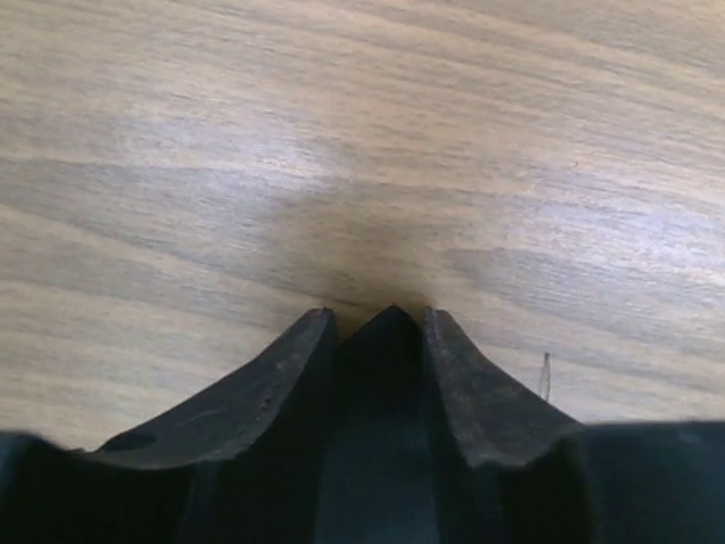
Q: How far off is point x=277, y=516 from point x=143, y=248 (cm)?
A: Approx. 8.2 centimeters.
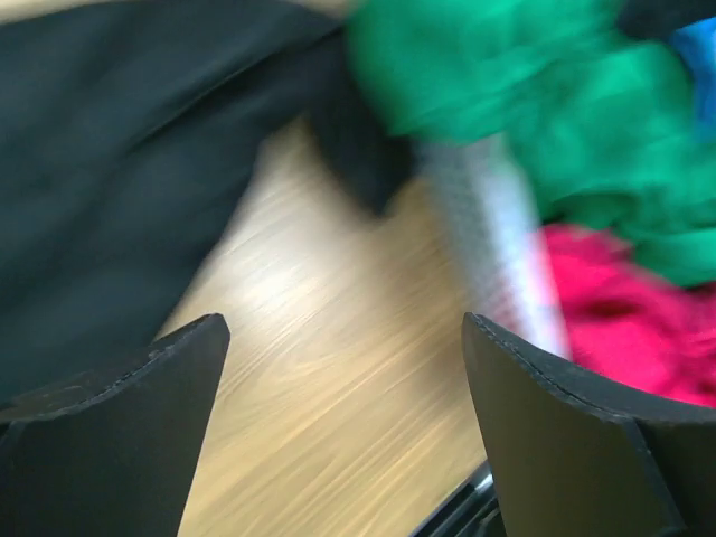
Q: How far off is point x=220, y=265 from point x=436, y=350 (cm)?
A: Approx. 17.4 centimeters.
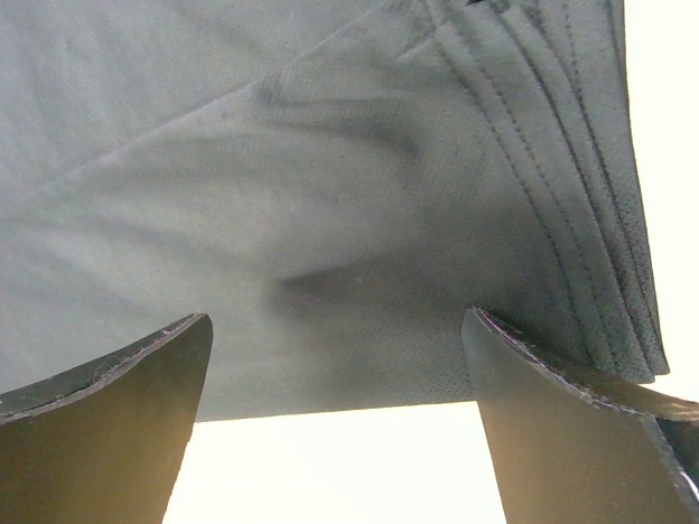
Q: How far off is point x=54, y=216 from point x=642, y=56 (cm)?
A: Approx. 22.0 centimeters.
